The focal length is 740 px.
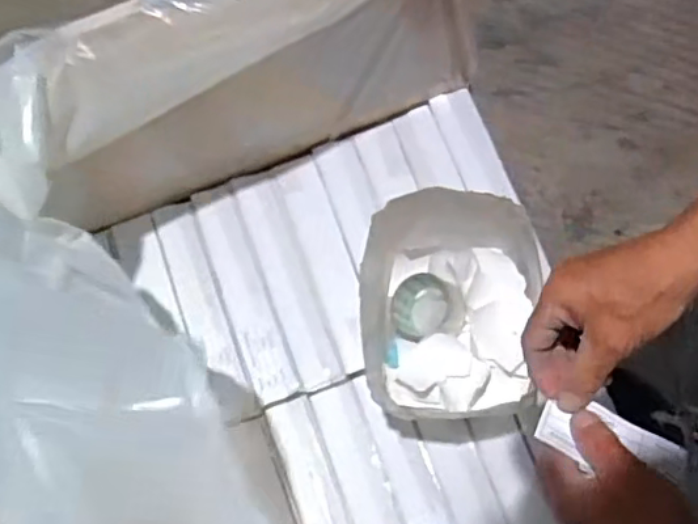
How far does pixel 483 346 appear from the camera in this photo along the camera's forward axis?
0.887 meters

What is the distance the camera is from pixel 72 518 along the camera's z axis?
30.18 inches

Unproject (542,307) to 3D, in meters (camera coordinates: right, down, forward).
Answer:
(0.119, 0.028, 0.439)

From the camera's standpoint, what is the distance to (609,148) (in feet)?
4.976

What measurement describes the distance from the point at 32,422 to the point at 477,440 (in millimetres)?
494

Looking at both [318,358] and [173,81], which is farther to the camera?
[318,358]

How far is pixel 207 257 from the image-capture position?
3.385 ft

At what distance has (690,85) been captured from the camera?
5.066 ft

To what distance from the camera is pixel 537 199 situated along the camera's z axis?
1.499 meters

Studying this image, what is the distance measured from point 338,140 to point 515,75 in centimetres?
69.3

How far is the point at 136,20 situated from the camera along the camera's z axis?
2.522 feet

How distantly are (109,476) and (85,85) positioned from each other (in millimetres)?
398

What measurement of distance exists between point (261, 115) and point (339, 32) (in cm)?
16.7

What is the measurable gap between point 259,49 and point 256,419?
17.85 inches

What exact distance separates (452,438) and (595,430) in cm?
49.9

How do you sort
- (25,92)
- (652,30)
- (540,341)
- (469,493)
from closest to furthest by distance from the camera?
(540,341)
(25,92)
(469,493)
(652,30)

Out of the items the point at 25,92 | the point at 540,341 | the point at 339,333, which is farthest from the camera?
the point at 339,333

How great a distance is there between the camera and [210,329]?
100.7cm

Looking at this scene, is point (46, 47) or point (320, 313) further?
point (320, 313)

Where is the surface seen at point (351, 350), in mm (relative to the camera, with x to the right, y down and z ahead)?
(6, 118, 978)

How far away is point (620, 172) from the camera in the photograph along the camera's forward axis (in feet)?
4.925

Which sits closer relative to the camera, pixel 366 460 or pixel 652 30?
pixel 366 460

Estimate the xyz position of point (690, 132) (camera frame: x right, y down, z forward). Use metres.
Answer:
(0.722, -0.274, 1.495)
